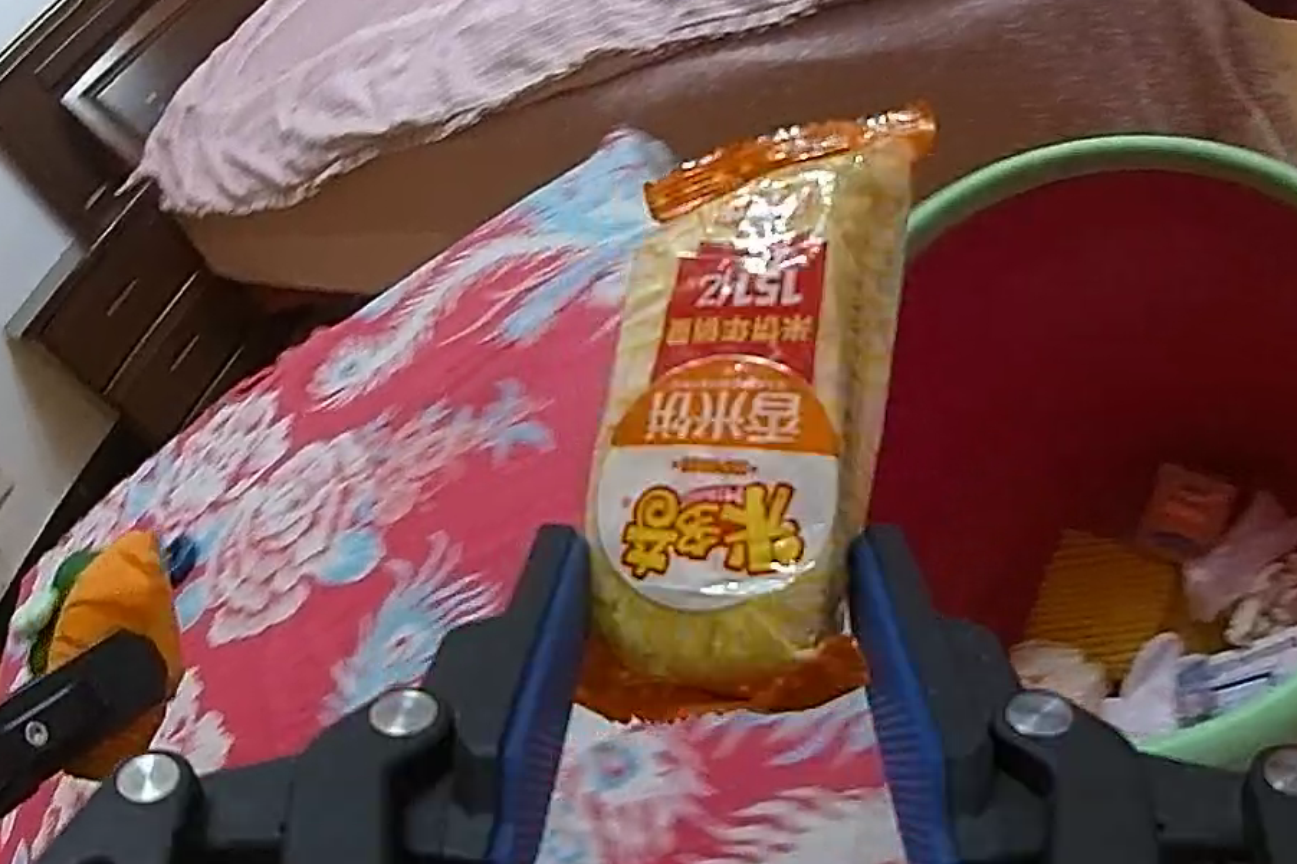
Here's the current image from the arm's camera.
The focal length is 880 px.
Q1. Horizontal direction for moving the bin near <1130, 305> to the orange-yellow plastic snack wrapper near <748, 390>? (left/right)
A1. left

Q2. Estimate the width of the orange-yellow plastic snack wrapper near <748, 390>: is it below 0.089 m? Answer yes or no.
A2. yes

Q3. which direction in depth does the bin near <1130, 305> travel to get to the orange-yellow plastic snack wrapper near <748, 390>: farther from the camera or closer to it?
A3. closer

